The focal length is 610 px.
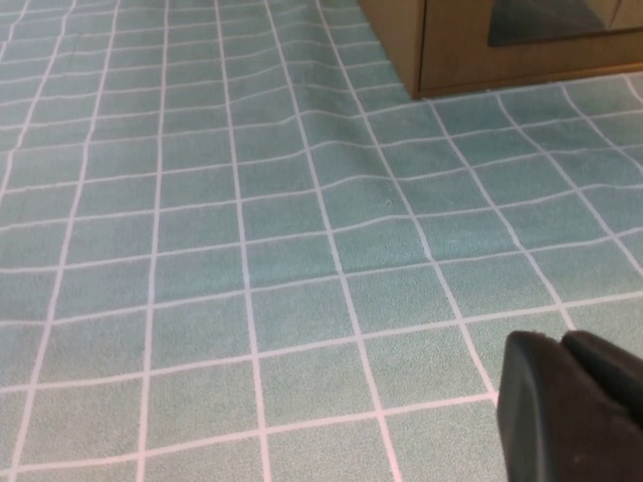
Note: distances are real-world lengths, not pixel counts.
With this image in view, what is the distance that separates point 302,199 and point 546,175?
13.8cm

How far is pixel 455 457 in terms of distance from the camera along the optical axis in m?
0.22

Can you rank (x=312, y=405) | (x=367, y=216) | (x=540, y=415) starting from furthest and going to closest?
(x=367, y=216) > (x=312, y=405) > (x=540, y=415)

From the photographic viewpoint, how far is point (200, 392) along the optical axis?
0.817ft

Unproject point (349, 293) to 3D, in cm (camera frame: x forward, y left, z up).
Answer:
(28.5, -1.6, -2.1)

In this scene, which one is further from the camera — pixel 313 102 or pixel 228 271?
pixel 313 102

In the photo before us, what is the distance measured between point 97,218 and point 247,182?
0.278ft

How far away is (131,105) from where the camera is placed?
16.84 inches

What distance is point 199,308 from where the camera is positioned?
11.13 inches

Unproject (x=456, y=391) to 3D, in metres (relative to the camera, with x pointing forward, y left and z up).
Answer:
(0.244, -0.056, -0.057)

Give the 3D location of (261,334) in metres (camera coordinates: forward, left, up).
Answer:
(0.269, 0.024, -0.038)

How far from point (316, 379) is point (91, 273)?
5.11 inches

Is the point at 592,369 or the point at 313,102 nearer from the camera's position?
the point at 592,369

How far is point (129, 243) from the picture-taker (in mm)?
319

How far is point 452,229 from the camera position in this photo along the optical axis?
1.033 feet

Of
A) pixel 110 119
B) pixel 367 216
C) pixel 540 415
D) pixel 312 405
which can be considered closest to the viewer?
pixel 540 415

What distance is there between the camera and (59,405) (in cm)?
24.8

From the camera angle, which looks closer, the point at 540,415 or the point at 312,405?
the point at 540,415

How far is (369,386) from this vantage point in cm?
24.8

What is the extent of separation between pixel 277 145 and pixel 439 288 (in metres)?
0.15

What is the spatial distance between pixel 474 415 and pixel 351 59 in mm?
311

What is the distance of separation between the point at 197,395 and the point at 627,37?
36.6 cm

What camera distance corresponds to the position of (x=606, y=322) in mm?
266
